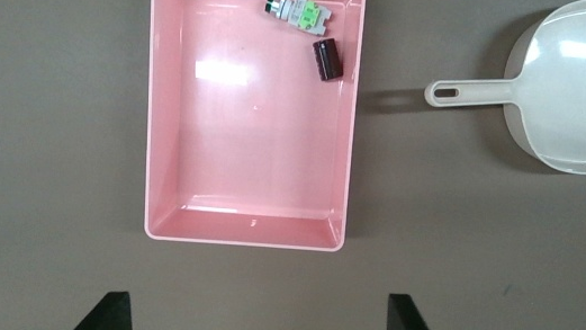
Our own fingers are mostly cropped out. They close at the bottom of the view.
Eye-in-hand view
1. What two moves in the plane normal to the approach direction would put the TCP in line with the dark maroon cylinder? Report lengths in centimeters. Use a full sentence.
Before approaching the dark maroon cylinder, the arm must first move 6.3 centimeters to the right and 14.8 centimeters up.
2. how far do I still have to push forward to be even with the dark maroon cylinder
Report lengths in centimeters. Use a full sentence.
In the gripper's forward direction, the gap from the tips to the dark maroon cylinder measures 41.9 centimeters.
